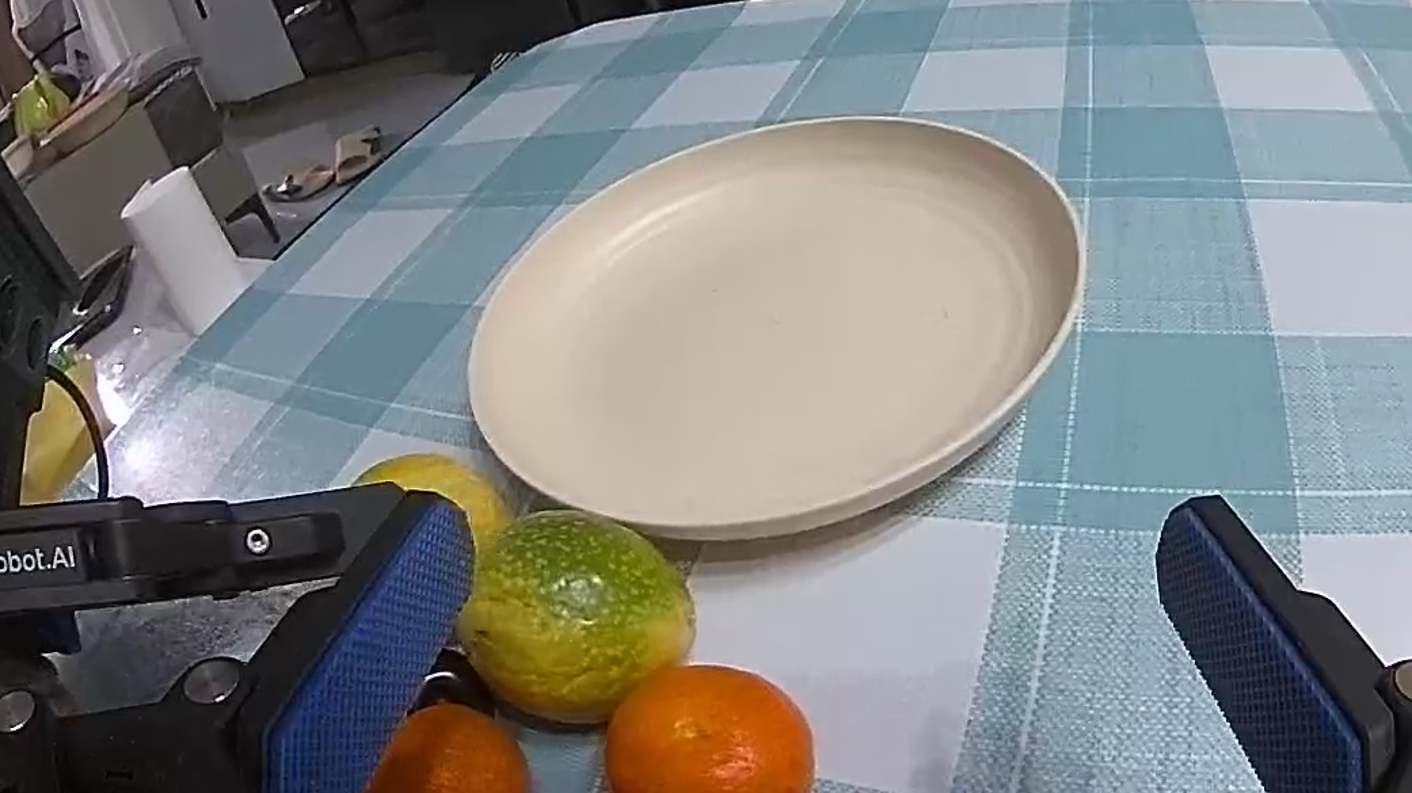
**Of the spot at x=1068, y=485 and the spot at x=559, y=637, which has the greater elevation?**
the spot at x=559, y=637

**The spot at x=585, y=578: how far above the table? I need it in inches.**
1.6 inches

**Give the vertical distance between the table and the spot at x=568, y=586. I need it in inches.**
1.7 inches

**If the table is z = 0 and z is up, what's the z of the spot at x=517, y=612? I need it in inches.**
1.7 inches

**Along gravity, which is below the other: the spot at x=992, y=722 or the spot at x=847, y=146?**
the spot at x=992, y=722

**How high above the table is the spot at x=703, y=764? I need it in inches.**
1.2 inches

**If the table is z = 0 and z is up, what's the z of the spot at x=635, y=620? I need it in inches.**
1.3 inches

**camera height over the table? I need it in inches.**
6.8 inches

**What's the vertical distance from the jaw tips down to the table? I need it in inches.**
2.7 inches

